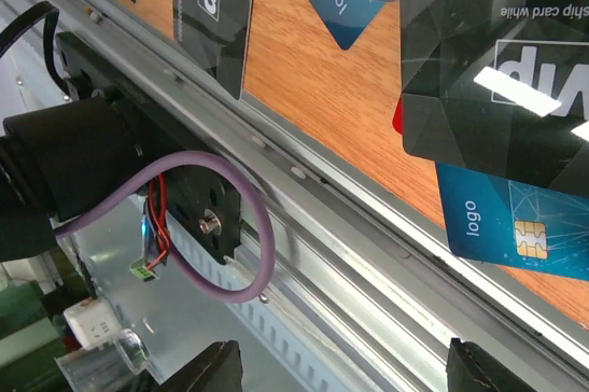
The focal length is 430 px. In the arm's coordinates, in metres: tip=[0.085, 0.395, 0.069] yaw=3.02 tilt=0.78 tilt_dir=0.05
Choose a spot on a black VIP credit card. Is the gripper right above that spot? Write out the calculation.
Black VIP credit card: at (546, 66)
Spot straight below the gripper: (476, 251)
Offset right in the picture: about 0.007 m
Offset up in the picture: about 0.056 m
Picture right, in the arm's axes = (cos(yaw), sin(yaw)) = (cos(3.02), sin(3.02)) = (-0.993, 0.121)
Picture up, in the arm's axes = (-sin(yaw), cos(yaw)) = (-0.121, -0.993)
Move = offset right * picture right + offset up * picture up = 0.007 * (-0.993, 0.121) + 0.056 * (-0.121, -0.993) = (-0.014, -0.055) m
Goal = tip + move = (0.085, 0.395) + (-0.014, -0.055) = (0.071, 0.340) m
Distance to move = sqrt((-0.014)^2 + (-0.055)^2) = 0.057 m
Lined up (within 0.02 m)? 0.057 >= 0.02, so no
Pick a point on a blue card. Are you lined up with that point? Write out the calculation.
Blue card: at (501, 222)
Spot straight below the gripper: (476, 251)
Offset right in the picture: about 0.005 m
Offset up in the picture: about 0.013 m
Picture right, in the arm's axes = (cos(yaw), sin(yaw)) = (cos(3.02), sin(3.02)) = (-0.993, 0.121)
Picture up, in the arm's axes = (-sin(yaw), cos(yaw)) = (-0.121, -0.993)
Move = offset right * picture right + offset up * picture up = 0.005 * (-0.993, 0.121) + 0.013 * (-0.121, -0.993) = (-0.007, -0.012) m
Goal = tip + move = (0.085, 0.395) + (-0.007, -0.012) = (0.078, 0.383) m
Distance to move = sqrt((-0.007)^2 + (-0.012)^2) = 0.014 m
Lined up (within 0.02 m)? 0.014 < 0.02, so yes
